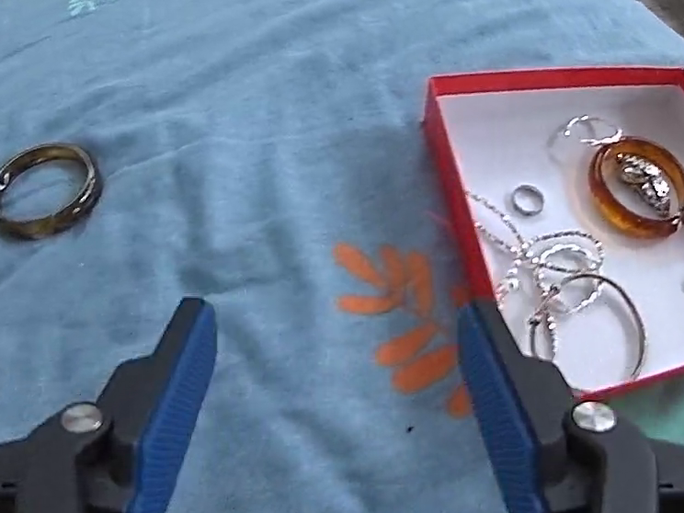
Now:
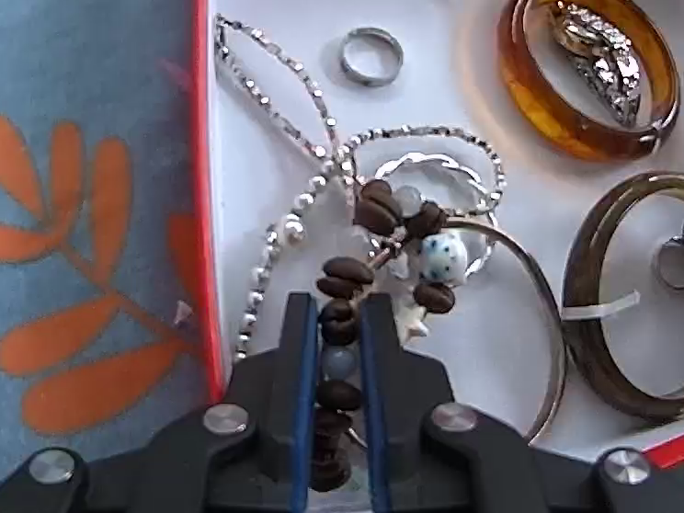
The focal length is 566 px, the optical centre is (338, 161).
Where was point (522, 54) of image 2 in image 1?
[603, 188]
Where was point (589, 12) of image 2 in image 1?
[637, 157]
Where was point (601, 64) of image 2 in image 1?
[646, 186]
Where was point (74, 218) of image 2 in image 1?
[404, 289]
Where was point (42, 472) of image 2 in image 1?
on the gripper
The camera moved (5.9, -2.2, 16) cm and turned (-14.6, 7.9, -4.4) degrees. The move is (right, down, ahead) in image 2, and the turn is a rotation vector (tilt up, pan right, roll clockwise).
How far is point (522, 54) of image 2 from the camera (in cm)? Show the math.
Match in image 1: (603, 188)
Lens distortion: too large to triangulate
Depth ≈ 17.4 cm
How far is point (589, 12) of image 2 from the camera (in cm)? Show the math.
Match in image 1: (637, 157)
Lens distortion: too large to triangulate
Depth ≈ 19.6 cm
